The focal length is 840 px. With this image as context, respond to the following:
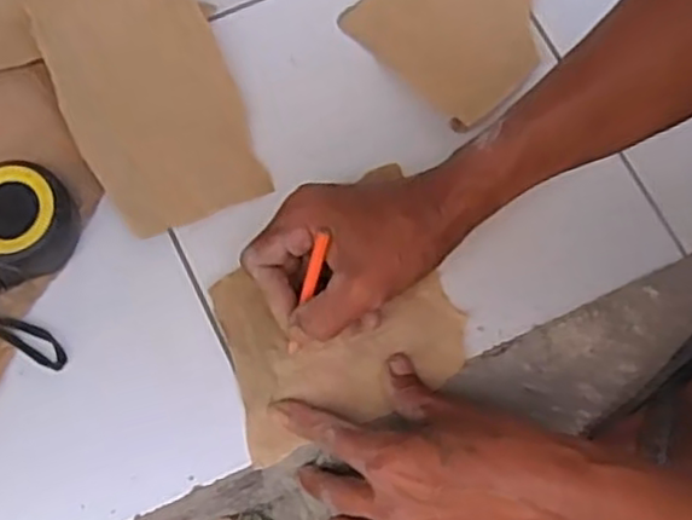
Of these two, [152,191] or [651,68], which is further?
[152,191]

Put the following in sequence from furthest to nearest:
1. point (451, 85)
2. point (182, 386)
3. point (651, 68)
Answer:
point (451, 85) → point (182, 386) → point (651, 68)

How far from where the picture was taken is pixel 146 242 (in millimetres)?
546

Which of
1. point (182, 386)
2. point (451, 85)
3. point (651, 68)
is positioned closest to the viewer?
point (651, 68)

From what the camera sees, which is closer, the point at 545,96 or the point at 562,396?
the point at 545,96

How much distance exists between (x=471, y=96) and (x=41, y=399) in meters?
0.356

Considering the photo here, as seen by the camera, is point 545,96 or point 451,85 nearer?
point 545,96

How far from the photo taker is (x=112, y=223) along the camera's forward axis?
0.547 m

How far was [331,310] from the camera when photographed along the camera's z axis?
485 mm

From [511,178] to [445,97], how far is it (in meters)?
0.142

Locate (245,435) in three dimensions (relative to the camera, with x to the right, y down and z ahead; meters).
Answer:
(-0.062, 0.108, 0.510)

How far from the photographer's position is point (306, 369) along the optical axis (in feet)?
1.743

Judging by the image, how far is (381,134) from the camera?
23.09 inches

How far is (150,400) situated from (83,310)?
2.88 inches

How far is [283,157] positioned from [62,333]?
18.7cm

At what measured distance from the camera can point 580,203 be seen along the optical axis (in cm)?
63.2

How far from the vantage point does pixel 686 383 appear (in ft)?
1.810

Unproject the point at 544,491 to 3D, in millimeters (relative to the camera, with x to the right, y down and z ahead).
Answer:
(99, 117, 426)

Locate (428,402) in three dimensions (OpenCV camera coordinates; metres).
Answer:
(0.048, 0.084, 0.495)

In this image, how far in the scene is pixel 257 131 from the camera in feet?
1.893

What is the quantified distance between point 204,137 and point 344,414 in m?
0.206

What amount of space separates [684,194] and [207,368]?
13.93 inches

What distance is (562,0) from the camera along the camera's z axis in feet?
2.095
